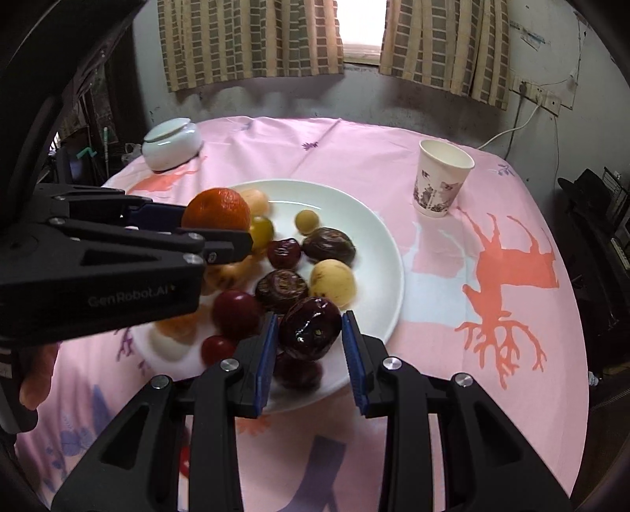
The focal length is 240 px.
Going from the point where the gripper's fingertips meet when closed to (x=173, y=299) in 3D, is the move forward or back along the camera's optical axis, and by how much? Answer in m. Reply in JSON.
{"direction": "back", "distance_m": 0.065}

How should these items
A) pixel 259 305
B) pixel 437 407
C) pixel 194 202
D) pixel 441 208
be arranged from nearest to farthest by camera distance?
pixel 437 407 < pixel 194 202 < pixel 259 305 < pixel 441 208

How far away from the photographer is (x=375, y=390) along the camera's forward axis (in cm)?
6.8

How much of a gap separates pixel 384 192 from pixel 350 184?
50 millimetres

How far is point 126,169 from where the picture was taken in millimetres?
435

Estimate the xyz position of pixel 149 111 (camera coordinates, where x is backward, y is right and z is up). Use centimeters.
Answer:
(-111.2, -107.4, 96.0)

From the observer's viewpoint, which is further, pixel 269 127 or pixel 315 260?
pixel 269 127

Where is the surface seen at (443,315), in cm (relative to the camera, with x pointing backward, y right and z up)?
(-18.8, 11.7, -5.2)

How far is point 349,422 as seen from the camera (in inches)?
5.57

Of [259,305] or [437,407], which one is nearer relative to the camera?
[437,407]

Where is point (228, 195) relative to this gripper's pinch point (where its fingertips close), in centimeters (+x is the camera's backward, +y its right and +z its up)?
(-0.7, -5.1, 7.4)

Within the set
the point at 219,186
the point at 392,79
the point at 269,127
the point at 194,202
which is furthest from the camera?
the point at 392,79

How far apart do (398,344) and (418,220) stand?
162mm

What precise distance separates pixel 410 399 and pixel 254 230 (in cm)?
19.7

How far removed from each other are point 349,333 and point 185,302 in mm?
68

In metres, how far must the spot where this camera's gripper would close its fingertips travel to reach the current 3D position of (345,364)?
0.046

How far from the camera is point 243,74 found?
29.35 inches

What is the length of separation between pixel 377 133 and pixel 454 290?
378 millimetres

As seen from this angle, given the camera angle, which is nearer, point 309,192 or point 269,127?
point 309,192

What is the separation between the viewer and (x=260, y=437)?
135 millimetres

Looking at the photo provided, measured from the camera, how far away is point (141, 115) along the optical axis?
3.592 ft

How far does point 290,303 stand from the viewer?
18.5cm

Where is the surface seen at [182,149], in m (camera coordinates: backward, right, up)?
(-0.403, -0.260, 0.216)

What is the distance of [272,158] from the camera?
1.282 feet

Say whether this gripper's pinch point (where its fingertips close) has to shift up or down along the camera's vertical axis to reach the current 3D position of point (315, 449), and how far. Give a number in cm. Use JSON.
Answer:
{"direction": "down", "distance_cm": 9.7}

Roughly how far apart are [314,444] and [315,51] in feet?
3.299

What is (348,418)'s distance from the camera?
0.472ft
